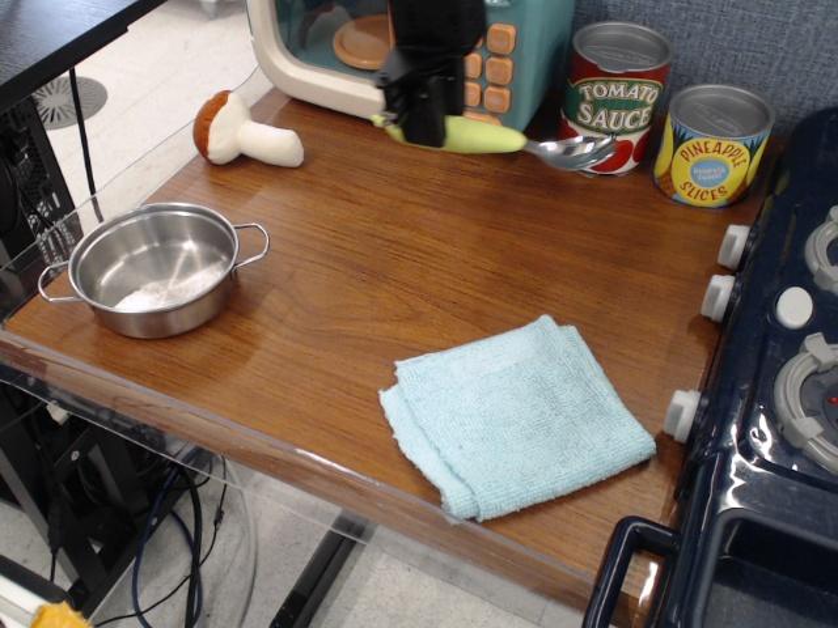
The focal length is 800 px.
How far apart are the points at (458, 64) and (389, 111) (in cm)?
6.6
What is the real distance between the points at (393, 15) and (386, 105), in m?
0.05
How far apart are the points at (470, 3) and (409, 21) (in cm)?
3.5
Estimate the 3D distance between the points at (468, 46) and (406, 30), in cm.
3.6
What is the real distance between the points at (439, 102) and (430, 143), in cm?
3.2
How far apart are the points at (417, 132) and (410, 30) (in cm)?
6.6
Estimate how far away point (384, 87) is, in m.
0.42
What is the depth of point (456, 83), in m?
0.48
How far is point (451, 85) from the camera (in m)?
0.49
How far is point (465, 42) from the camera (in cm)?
42.6
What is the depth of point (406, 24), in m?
0.43
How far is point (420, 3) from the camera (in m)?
0.42
